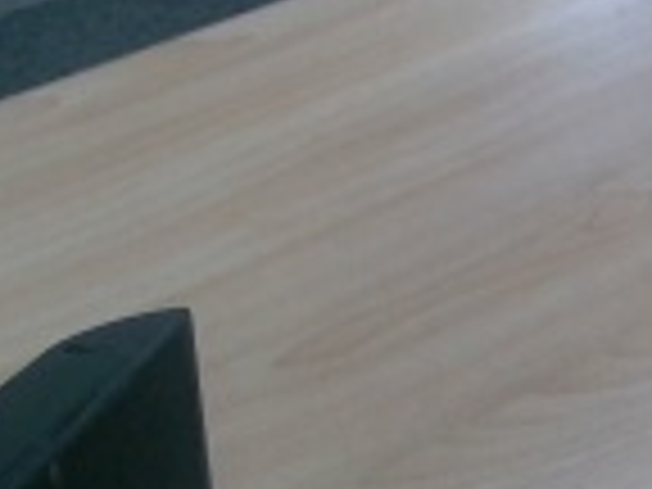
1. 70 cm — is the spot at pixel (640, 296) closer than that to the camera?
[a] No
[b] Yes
b
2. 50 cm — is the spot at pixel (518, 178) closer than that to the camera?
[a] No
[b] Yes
b
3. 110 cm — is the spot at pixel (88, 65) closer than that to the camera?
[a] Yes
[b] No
b
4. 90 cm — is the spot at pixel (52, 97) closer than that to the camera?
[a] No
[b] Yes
b
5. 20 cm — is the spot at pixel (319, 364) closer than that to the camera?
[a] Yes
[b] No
b
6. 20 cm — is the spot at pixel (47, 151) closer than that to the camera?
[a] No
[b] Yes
a
